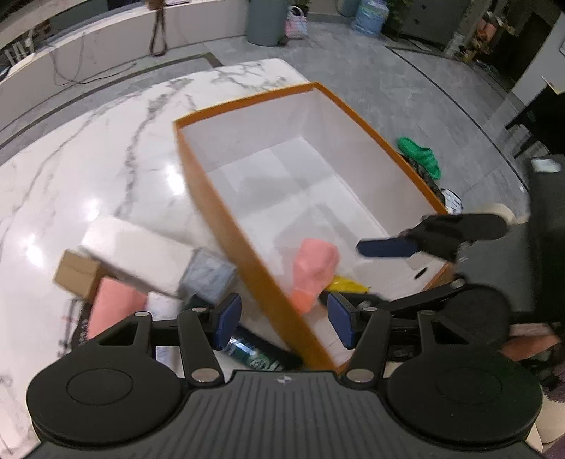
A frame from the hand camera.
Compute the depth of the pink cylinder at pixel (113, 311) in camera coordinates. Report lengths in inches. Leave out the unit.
8.4
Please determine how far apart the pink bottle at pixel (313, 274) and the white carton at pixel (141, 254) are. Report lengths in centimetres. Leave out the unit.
18.9
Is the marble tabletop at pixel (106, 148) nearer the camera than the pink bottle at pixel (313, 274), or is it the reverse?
pink bottle
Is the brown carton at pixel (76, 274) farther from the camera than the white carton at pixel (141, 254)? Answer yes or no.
No
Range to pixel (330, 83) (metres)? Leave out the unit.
1.242
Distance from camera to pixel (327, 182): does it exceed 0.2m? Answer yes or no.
Yes
